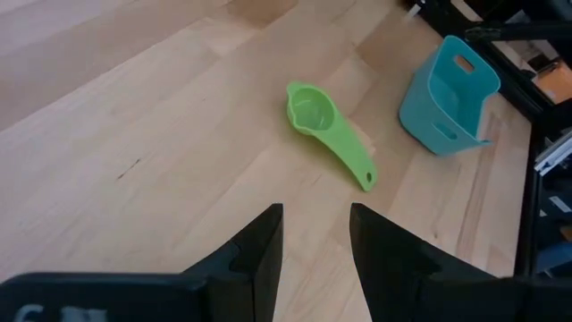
Q: fingertip offset to the teal basket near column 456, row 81 in gripper frame? (Unit: inches) Digits only. Positive means right and up and forward.
=> (9.4, 1.0, 13.8)
